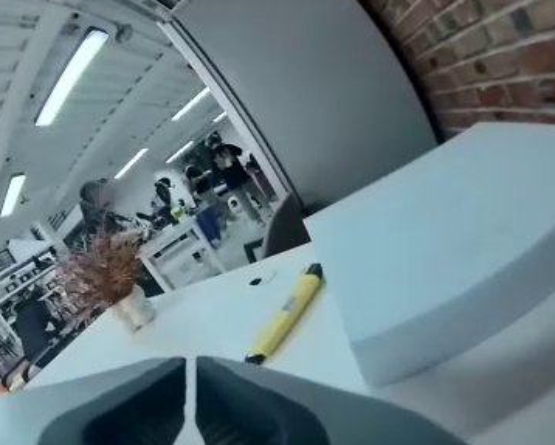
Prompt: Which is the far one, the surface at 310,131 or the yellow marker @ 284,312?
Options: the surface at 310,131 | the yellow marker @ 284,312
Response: the surface at 310,131

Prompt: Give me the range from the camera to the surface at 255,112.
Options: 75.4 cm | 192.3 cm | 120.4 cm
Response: 75.4 cm

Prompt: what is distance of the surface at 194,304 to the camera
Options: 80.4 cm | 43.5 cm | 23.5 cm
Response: 43.5 cm

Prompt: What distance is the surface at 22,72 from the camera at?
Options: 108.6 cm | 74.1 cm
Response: 108.6 cm

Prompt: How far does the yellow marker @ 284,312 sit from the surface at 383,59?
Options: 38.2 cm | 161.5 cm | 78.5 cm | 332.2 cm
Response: 78.5 cm

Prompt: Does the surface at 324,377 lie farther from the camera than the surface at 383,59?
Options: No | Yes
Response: No

